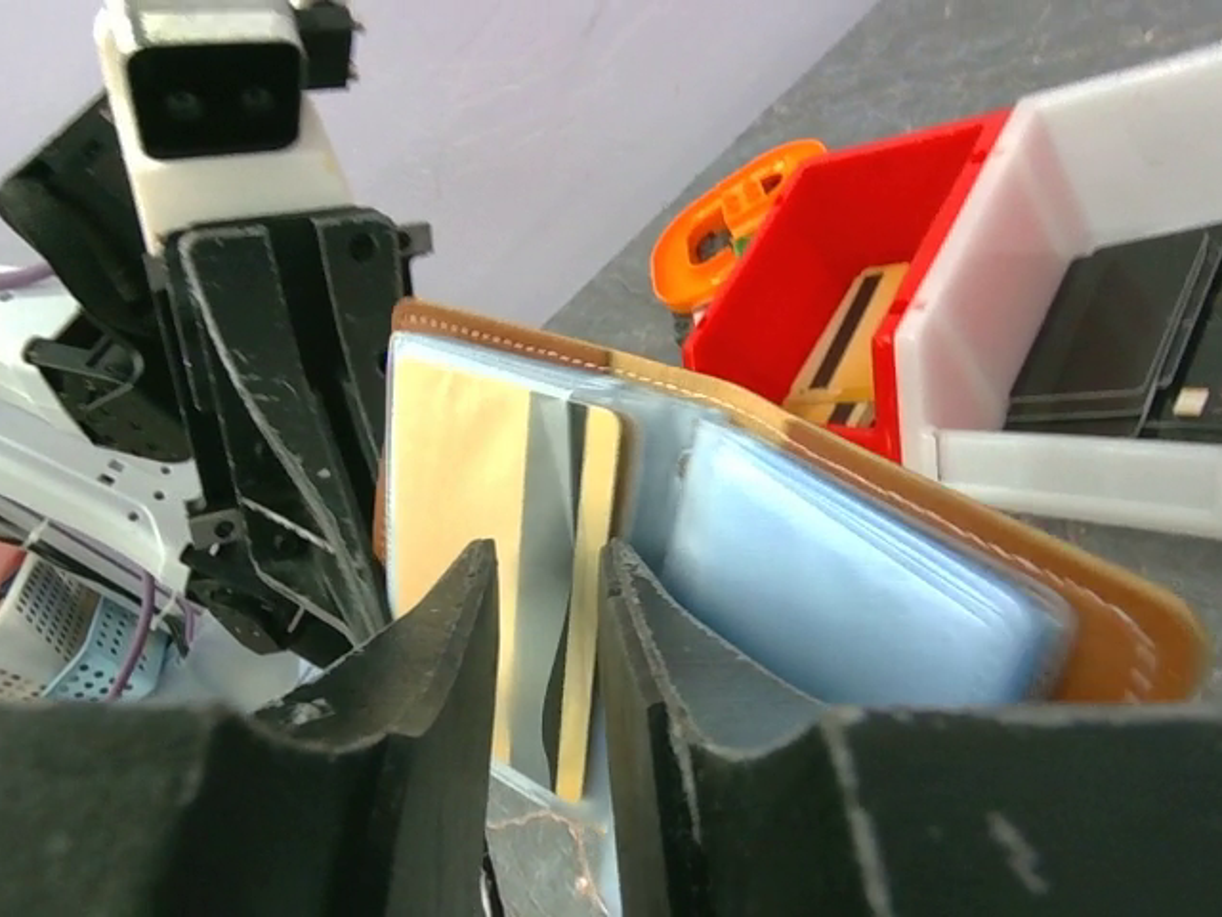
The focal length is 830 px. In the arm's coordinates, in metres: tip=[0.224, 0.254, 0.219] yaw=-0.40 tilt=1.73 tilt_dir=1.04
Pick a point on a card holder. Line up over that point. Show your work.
Card holder: at (1135, 660)
Going straight down, the gripper lands at: (550, 557)
Gap right in the picture ~ 0.073 m
Gap up in the picture ~ -0.043 m
Picture right, in the arm's axes = (cos(yaw), sin(yaw)) = (cos(-0.40), sin(-0.40)) = (0.921, -0.389)
Picture up, in the arm's axes = (-sin(yaw), cos(yaw)) = (0.389, 0.921)
Move = gap right * picture right + gap up * picture up = 0.073 * (0.921, -0.389) + (-0.043) * (0.389, 0.921) = (0.051, -0.068) m
Goal = tip + move = (0.224, 0.254) + (0.051, -0.068) = (0.275, 0.186) m
Length of the move = sqrt(0.051**2 + (-0.068)**2) = 0.085 m
Already lined up (within 0.02 m)? 0.085 >= 0.02, so no
